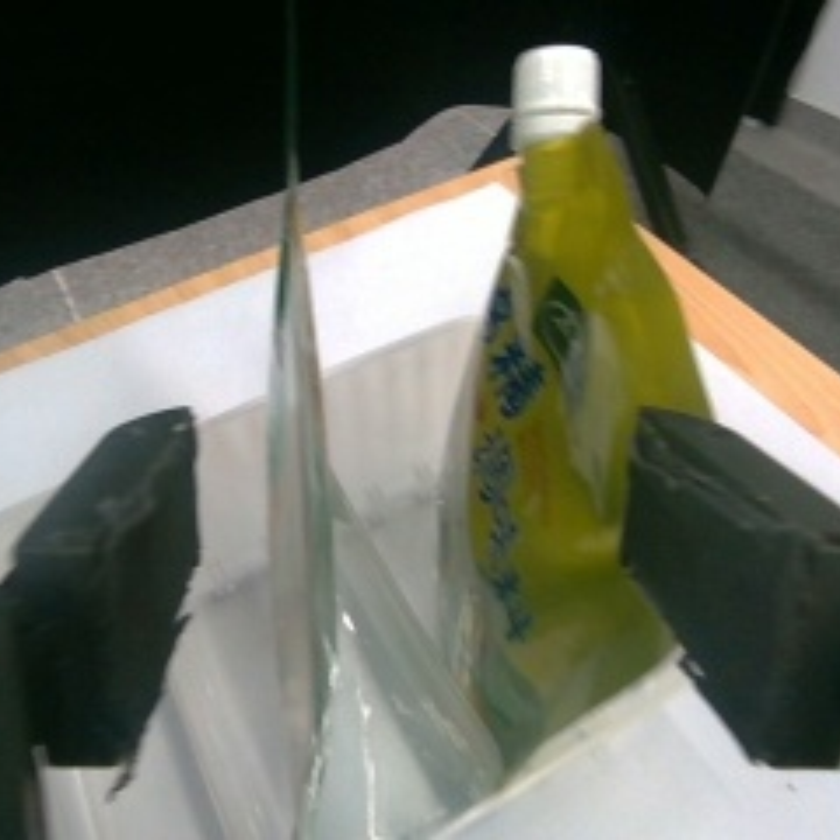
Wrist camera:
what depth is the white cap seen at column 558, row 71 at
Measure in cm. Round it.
18cm

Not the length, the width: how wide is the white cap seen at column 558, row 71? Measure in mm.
19mm

